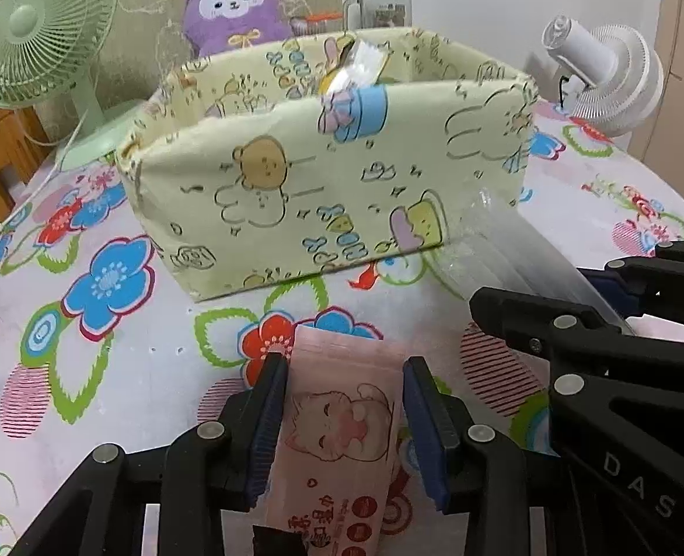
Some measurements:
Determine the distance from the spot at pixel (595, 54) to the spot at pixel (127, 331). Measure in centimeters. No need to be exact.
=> 83 cm.
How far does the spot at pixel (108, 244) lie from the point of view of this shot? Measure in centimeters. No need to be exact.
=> 24 cm.
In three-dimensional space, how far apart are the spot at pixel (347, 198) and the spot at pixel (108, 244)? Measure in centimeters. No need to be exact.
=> 20 cm.
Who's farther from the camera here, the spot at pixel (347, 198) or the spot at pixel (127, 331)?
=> The spot at pixel (127, 331).
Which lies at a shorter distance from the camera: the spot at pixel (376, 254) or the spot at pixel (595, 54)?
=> The spot at pixel (376, 254).
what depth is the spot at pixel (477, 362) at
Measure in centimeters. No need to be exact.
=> 15 cm.
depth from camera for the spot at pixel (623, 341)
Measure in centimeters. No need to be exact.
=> 7 cm.
